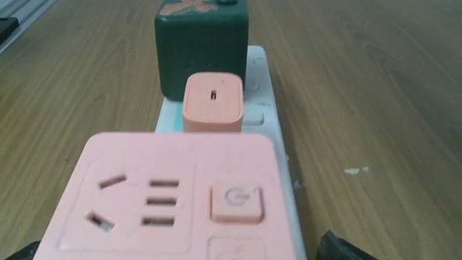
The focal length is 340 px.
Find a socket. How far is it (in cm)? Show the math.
Position in the image: (165, 252)
Edges: (42, 241), (292, 241)
Apparent size = 292 - 42 = 250 px
True size ~ 5.7 cm
Distance from the camera = focal length * true size / apparent size = 340 * 5.7 / 250 = 7.8 cm
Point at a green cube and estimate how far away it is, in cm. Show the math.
Position in the image: (200, 25)
Edges: (157, 48), (247, 42)
Apparent size = sqrt((247 - 157)**2 + (48 - 42)**2) = 90 px
True size ~ 5.5 cm
Distance from the camera = focal length * true size / apparent size = 340 * 5.5 / 90 = 20.8 cm
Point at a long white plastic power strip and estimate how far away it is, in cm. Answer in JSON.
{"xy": [260, 120], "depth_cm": 21.2}
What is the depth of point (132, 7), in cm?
49.0
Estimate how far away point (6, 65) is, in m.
0.353
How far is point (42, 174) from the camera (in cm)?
22.3
